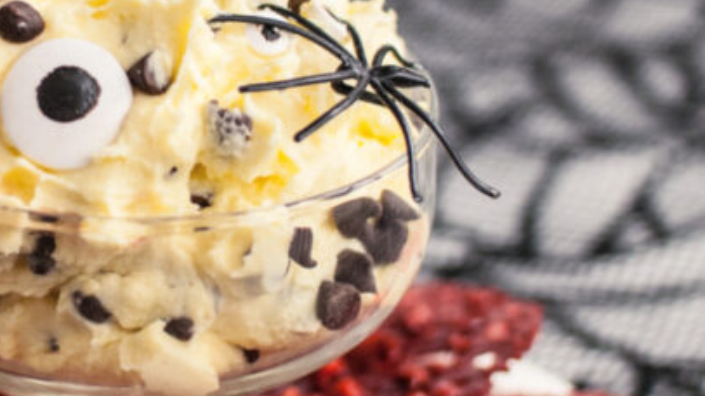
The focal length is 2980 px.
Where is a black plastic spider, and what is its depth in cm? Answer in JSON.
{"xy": [356, 82], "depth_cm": 49.3}
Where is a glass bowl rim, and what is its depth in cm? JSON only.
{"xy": [108, 216], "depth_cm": 47.9}
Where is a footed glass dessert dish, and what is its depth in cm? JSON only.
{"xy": [125, 337], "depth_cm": 48.7}
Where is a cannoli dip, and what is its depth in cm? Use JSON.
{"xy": [136, 160], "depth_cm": 48.1}
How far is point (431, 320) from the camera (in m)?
0.583
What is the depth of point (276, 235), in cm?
48.1
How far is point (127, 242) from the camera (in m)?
0.477
